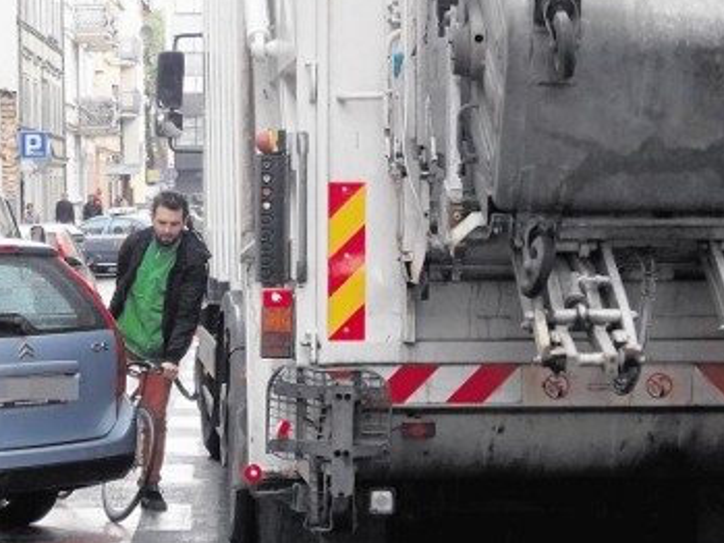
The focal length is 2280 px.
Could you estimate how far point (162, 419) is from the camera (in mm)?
11814

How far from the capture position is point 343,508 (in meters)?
7.55

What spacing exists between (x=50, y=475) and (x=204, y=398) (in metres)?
3.66

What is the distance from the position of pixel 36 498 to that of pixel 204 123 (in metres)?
2.90

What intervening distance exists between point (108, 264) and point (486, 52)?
4125 cm

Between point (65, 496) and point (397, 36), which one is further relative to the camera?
point (65, 496)

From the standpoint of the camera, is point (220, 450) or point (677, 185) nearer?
point (677, 185)

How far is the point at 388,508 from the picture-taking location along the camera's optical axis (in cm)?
795

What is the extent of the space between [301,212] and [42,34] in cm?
6850

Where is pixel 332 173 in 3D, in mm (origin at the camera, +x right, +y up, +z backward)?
(-98, 333, -7720)

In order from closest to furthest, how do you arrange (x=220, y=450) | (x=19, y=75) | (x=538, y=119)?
(x=538, y=119), (x=220, y=450), (x=19, y=75)

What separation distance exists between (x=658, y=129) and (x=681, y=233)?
429mm

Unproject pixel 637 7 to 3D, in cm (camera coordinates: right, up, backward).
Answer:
(82, 78, -676)

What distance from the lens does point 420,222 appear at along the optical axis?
7551mm

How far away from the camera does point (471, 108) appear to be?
23.2 feet

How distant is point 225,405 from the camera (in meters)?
11.2

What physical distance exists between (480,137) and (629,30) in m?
0.60

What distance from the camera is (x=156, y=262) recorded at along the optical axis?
12.1 meters

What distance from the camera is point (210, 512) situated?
38.6ft

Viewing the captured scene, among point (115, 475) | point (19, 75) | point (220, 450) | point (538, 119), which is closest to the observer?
point (538, 119)

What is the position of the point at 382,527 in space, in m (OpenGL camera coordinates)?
(0.08, -0.97, -8.60)

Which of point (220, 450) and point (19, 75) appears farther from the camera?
point (19, 75)

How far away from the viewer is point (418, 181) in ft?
24.7
